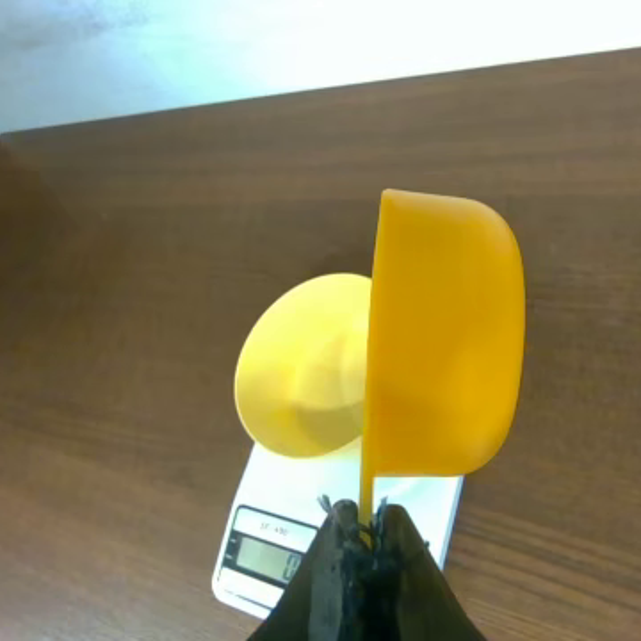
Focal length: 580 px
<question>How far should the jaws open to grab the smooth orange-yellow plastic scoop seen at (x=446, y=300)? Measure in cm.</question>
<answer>~2.8 centimetres</answer>
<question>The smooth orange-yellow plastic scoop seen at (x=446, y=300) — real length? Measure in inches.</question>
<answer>~2.0 inches</answer>
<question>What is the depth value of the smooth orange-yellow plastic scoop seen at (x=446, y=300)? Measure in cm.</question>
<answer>~10.2 centimetres</answer>
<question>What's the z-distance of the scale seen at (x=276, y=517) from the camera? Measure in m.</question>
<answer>~0.381 metres</answer>
